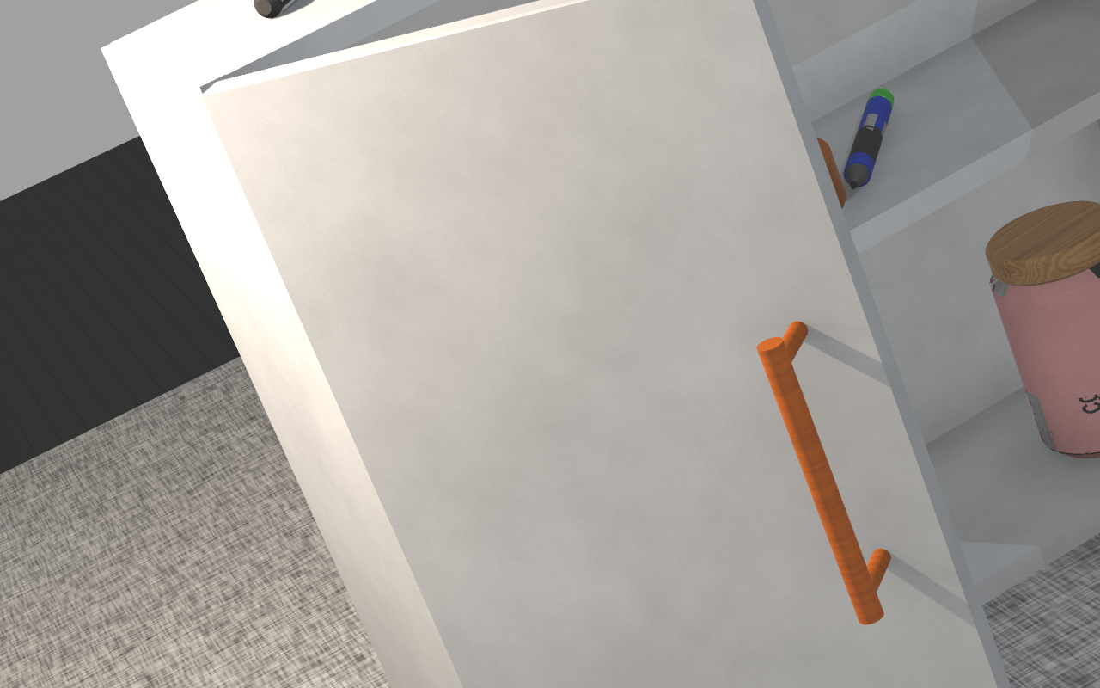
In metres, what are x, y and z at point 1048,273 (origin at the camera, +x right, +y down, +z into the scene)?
(0.255, -0.036, 1.383)

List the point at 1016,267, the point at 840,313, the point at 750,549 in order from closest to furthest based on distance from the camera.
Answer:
the point at 840,313 < the point at 750,549 < the point at 1016,267

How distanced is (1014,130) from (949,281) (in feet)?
0.619

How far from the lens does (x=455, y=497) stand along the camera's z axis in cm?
118.2

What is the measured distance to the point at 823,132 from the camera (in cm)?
142.0

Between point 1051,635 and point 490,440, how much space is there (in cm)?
32.5

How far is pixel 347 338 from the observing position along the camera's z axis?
1.160 meters

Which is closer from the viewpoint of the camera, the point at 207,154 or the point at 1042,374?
the point at 207,154

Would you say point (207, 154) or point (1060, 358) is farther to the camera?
point (1060, 358)

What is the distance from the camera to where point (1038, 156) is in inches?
59.32

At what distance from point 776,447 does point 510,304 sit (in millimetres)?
125

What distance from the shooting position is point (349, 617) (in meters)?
1.614

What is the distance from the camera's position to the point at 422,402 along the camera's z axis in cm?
116.3

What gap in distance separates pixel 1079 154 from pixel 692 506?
18.88 inches

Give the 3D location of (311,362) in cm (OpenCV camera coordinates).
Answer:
(-10.6, 0.8, 120.1)

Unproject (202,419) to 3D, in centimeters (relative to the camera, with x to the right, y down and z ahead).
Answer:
(-25.8, 5.6, 200.5)

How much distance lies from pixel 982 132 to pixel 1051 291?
10.1 centimetres

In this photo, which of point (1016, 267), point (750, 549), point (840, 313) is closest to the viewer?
point (840, 313)

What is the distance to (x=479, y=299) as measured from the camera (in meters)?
1.127

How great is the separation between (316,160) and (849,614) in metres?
0.293

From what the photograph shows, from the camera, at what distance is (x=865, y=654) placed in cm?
114.6

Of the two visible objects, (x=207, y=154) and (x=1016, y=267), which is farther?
(x=1016, y=267)

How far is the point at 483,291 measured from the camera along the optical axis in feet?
3.687
